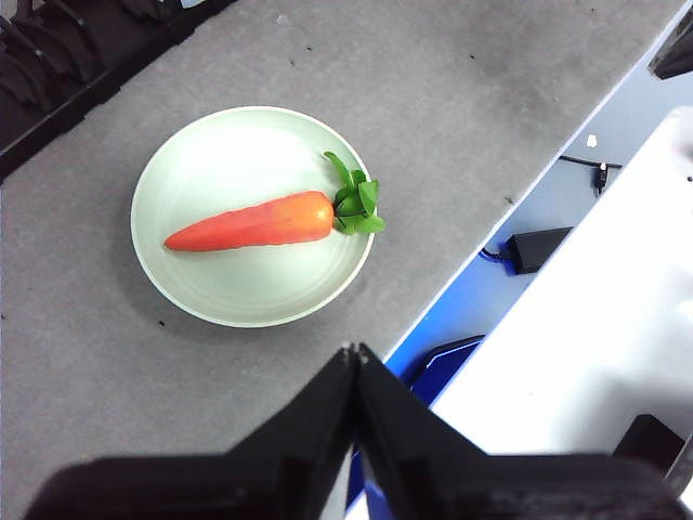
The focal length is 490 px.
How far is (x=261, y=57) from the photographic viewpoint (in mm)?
491

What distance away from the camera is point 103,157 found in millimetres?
449

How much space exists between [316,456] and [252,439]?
0.040 ft

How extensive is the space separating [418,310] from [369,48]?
276 millimetres

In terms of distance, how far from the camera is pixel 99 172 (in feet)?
1.456

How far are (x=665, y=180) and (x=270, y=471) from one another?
516 millimetres

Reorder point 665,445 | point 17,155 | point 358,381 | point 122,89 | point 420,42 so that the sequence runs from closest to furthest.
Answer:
point 358,381, point 665,445, point 17,155, point 122,89, point 420,42

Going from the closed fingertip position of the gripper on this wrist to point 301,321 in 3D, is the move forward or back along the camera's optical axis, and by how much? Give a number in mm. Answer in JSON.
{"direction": "forward", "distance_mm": 283}

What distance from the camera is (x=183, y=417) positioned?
37.7 centimetres

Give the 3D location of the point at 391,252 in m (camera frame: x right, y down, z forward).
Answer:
(0.032, -0.007, 0.430)

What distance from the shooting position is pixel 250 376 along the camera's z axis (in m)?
0.389

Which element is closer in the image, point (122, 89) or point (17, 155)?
point (17, 155)

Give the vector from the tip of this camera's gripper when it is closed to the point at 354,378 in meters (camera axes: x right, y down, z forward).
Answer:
(-0.001, -0.003, -0.012)

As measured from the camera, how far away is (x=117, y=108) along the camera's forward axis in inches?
18.31

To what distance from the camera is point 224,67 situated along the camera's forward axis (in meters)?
0.486

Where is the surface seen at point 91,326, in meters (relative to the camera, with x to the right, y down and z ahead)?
(-0.211, 0.053, 0.397)

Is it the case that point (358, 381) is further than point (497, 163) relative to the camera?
No

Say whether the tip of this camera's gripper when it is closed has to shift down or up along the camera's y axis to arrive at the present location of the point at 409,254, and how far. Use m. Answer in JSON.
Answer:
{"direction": "up", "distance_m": 0.035}

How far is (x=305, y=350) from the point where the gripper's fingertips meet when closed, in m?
0.281

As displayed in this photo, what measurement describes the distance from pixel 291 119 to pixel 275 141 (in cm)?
2.5

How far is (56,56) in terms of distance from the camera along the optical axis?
45.9 cm

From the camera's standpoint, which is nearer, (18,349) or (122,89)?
(18,349)

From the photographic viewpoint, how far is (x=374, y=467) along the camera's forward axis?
0.095 meters

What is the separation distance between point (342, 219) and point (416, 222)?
6.9 cm

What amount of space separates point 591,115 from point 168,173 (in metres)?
0.403

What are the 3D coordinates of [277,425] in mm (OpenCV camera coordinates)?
(-14, 29, 88)

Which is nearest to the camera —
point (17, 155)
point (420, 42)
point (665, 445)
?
point (665, 445)
